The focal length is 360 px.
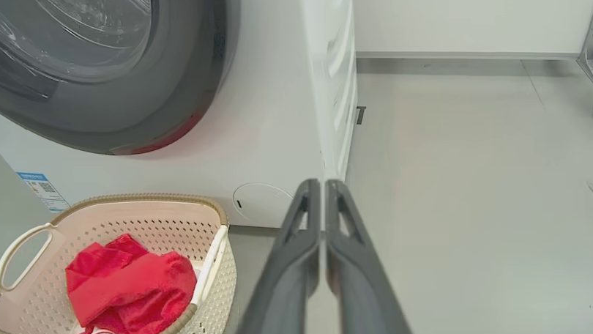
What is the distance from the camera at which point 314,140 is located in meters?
0.457

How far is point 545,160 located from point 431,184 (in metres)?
0.232

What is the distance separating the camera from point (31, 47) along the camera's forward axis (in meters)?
0.476

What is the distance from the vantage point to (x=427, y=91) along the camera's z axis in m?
0.916

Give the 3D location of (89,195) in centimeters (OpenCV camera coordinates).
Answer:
(-36.4, 5.1, 64.2)

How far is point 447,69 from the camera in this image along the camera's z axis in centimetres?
98.5

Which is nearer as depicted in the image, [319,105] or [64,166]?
[319,105]

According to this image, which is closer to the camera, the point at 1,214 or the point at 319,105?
the point at 319,105

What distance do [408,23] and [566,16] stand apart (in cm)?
35.3

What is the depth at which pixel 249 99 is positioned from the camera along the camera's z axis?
0.432 m

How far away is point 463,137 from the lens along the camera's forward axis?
0.764 m

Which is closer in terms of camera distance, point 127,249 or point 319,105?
point 319,105

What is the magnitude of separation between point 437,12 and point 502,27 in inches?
6.24

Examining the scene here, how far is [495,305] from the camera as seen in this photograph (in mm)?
485

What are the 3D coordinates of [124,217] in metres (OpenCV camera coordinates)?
(-0.264, 0.077, 0.563)

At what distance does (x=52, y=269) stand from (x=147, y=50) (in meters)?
0.346

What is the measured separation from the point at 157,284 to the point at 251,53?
0.296m

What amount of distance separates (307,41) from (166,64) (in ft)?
0.523

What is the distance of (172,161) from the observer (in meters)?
0.533

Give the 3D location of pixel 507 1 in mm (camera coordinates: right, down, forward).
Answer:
(482, -379, 790)

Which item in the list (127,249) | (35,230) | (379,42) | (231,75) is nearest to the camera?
(231,75)

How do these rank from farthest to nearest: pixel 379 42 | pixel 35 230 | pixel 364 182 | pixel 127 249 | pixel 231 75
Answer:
pixel 379 42 → pixel 364 182 → pixel 127 249 → pixel 35 230 → pixel 231 75

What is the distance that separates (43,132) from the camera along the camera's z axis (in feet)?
1.651
